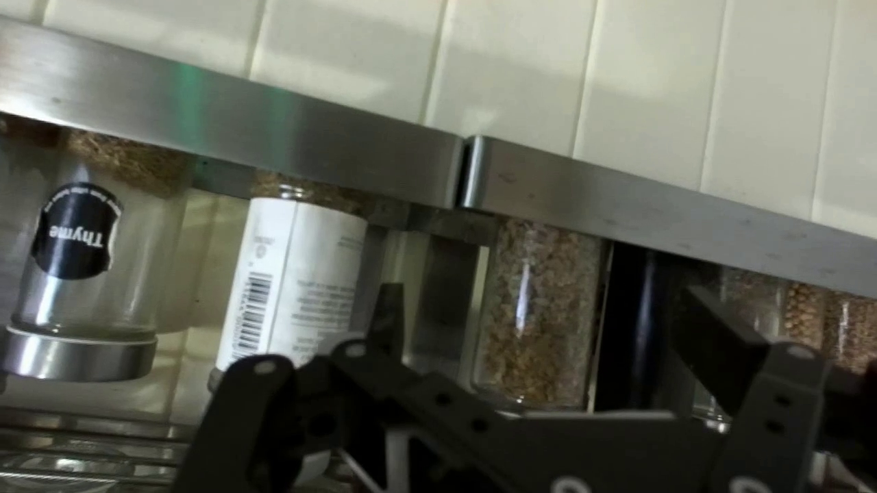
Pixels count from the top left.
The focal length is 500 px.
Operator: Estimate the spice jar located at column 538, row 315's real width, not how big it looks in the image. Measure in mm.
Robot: roughly 39 mm
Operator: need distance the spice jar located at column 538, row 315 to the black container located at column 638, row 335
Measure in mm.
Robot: roughly 65 mm
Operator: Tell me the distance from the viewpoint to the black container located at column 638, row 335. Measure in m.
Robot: roughly 0.212 m
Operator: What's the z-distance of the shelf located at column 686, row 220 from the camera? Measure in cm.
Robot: roughly 18.3 cm
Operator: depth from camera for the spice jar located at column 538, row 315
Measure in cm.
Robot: roughly 17.2 cm
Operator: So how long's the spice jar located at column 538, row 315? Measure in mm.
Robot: roughly 61 mm
